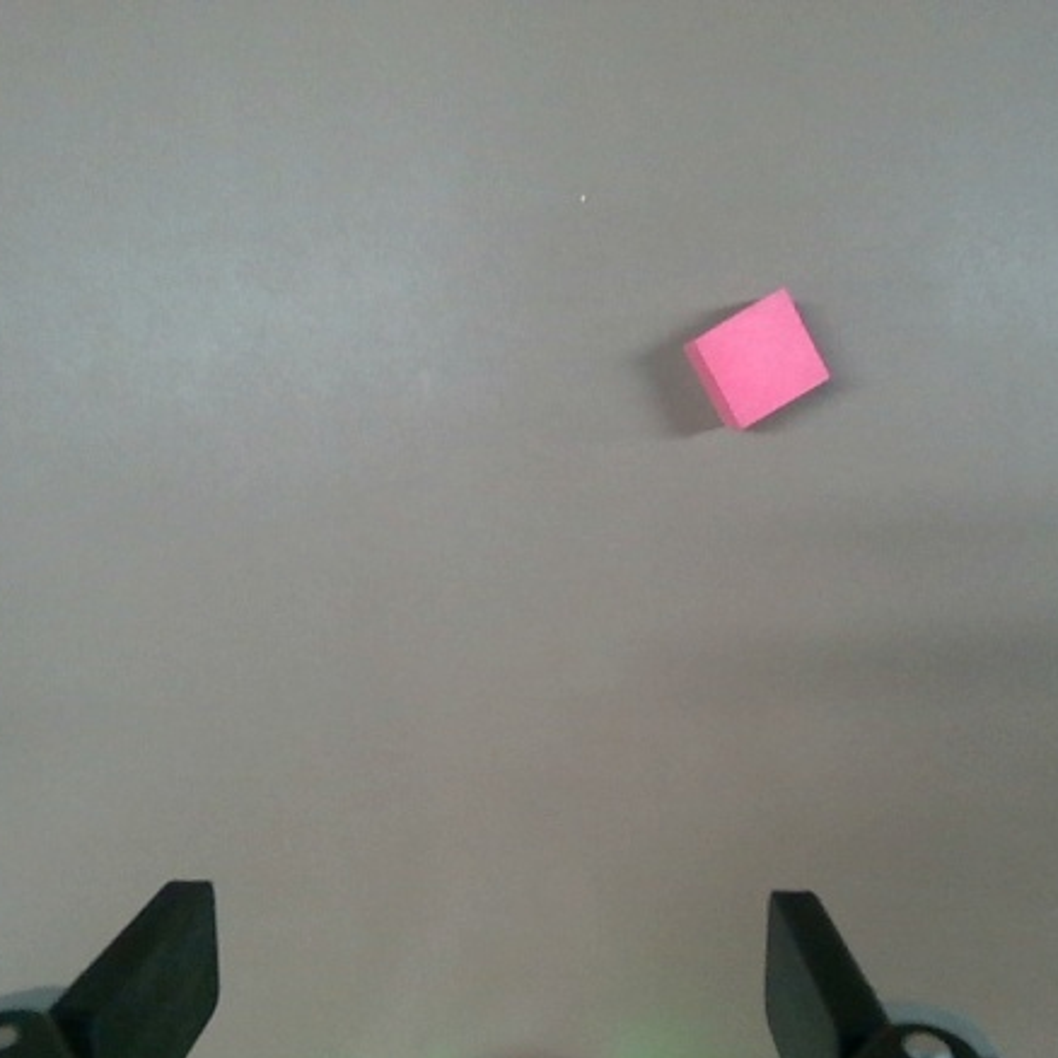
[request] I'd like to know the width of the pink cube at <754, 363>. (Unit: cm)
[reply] 6.6 cm
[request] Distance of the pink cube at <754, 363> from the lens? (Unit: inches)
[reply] 21.5 in
